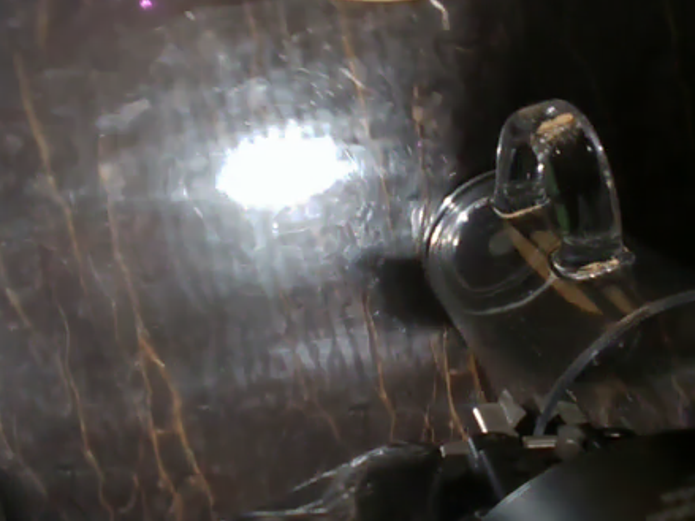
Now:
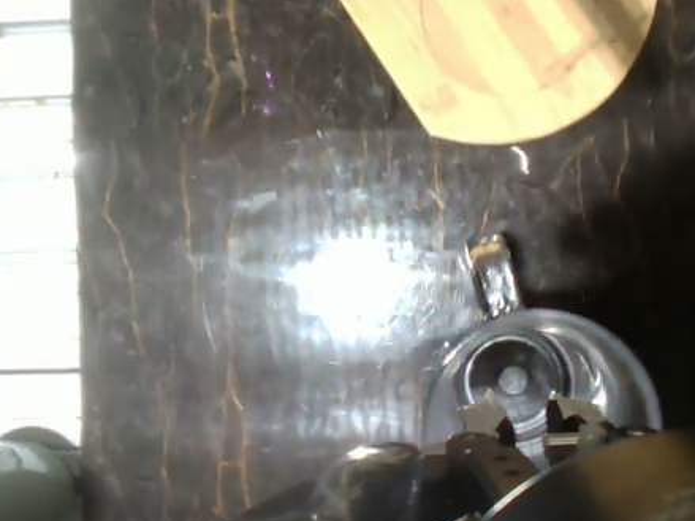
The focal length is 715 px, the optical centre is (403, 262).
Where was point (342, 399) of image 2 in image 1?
[282, 335]
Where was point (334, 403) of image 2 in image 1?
[273, 340]
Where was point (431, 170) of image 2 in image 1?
[340, 42]
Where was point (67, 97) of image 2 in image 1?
out of view
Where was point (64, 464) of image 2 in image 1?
out of view
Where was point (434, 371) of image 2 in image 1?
[382, 283]
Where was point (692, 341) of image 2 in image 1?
[671, 201]
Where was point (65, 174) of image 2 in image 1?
out of view
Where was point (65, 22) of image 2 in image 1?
out of view
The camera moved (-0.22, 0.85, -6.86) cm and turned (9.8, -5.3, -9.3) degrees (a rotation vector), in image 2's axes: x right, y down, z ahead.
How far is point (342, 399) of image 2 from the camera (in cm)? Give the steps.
Same point in image 1: (282, 335)
Lens distortion: small
With the camera's turn undone = (282, 335) rotated by (-9.8, 5.3, 9.3) degrees = (326, 444)
Parallax in y = 444 − 399 = 45 px
Pixels from centre = 444 − 262 = 182 px
Depth = (focal length × move down − pixels from centre × move ahead) / parallax = (715 × 0.85 − 182 × (-6.86)) / 45 = (607.75 − (-1248.52)) / 45 = 1856.27 / 45 = 41.3 cm
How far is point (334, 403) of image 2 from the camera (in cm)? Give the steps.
Same point in image 1: (273, 340)
Lens distortion: small
With the camera's turn undone = (273, 340) rotated by (-9.8, 5.3, 9.3) degrees = (316, 448)
Parallax in y = 448 − 403 = 45 px
Pixels from centre = 448 − 262 = 186 px
Depth = (focal length × move down − pixels from centre × move ahead) / parallax = (715 × 0.85 − 186 × (-6.86)) / 45 = (607.75 − (-1275.96)) / 45 = 1883.71 / 45 = 41.9 cm
